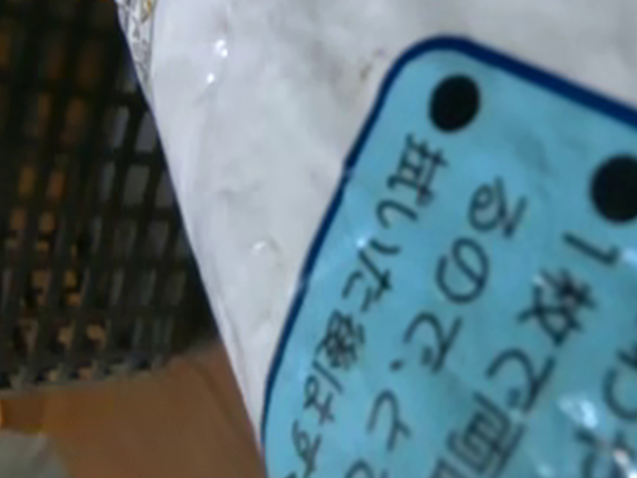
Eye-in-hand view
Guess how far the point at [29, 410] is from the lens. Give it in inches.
The distance between the lens and the point at [29, 410] is 38.0 inches.

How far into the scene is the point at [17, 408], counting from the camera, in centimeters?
In camera coordinates, the point at [17, 408] has a depth of 96.0 centimeters.

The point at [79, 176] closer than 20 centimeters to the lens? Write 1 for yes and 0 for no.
0

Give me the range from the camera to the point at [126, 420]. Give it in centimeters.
The point at [126, 420] is at a depth of 75.8 centimeters.

